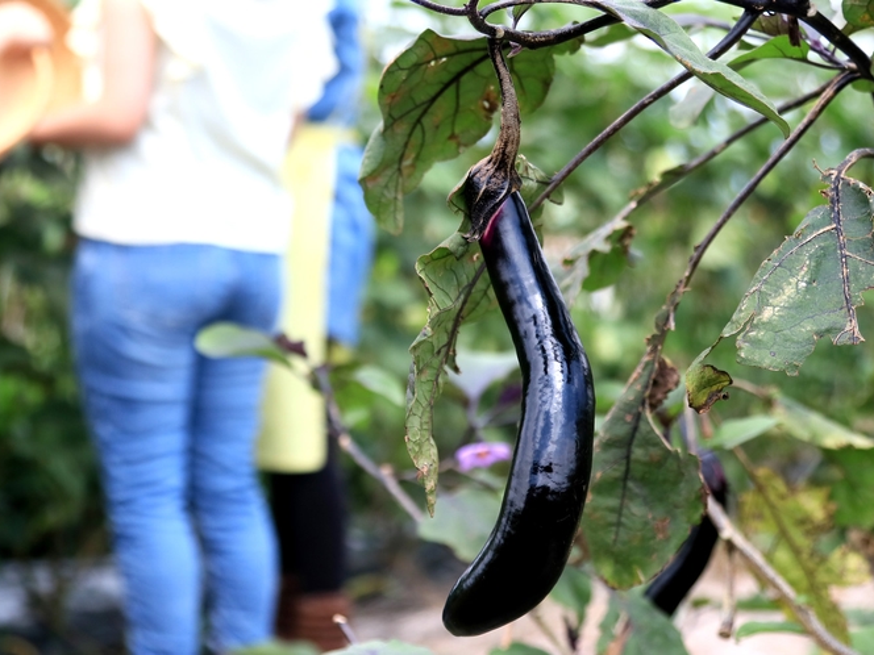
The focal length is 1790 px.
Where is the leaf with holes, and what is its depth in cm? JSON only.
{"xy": [441, 343], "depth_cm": 84.2}
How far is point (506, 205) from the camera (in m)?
0.81
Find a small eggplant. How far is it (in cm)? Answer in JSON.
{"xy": [541, 430], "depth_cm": 77.2}
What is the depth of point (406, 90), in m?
0.94
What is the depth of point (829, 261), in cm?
83.4
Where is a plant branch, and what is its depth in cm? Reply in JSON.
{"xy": [758, 178], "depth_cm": 93.4}
